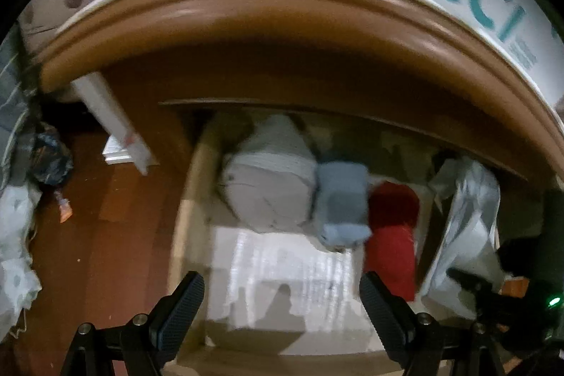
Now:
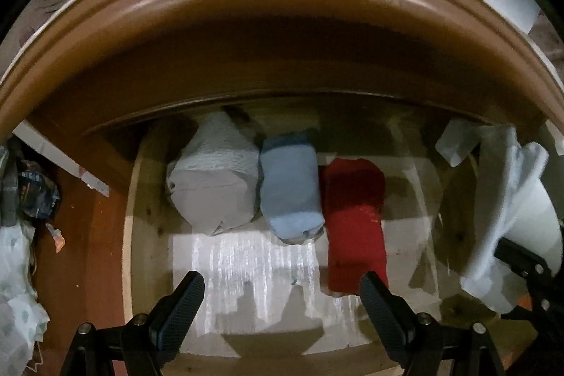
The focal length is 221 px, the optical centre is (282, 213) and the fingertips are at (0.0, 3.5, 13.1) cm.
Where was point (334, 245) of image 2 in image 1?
[369, 257]
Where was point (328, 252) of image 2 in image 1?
[363, 263]
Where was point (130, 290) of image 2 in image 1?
[178, 275]
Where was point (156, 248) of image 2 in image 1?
[201, 236]
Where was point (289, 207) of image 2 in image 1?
[340, 217]
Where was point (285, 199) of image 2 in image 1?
[338, 209]
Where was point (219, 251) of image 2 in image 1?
[264, 249]
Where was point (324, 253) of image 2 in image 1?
[360, 263]
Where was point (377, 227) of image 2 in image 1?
[410, 246]
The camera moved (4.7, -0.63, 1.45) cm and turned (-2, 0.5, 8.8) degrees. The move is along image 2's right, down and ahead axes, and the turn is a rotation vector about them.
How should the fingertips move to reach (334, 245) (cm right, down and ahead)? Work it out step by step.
Match in image 1: (369, 257)
Lens distortion: too large to triangulate
Depth by eye ~ 18.5 cm
Right of the camera = (x - centre x) * depth / focal length = (334 - 282) * 18.5 / 221 = 4.4 cm
Down from the camera = (y - centre y) * depth / focal length = (245 - 213) * 18.5 / 221 = 2.7 cm
Offset = (right, down, depth) - fingertips = (4.4, 2.7, 18.5) - (0.0, 3.5, 13.1) = (4.4, -0.8, 5.4) cm
Would the fingertips close on that exact spot? no
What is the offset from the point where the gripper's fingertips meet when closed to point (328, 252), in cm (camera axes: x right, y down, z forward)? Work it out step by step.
Match in image 1: (363, 263)
Lens distortion: too large to triangulate
Depth by eye ~ 19.5 cm
Right of the camera ~ 4.2 cm
Down from the camera ~ 3.5 cm
Offset = (right, down, depth) - fingertips = (4.2, 3.5, 19.5) - (0.0, 3.5, 13.1) = (4.2, 0.0, 6.4) cm
Would the fingertips close on that exact spot? no
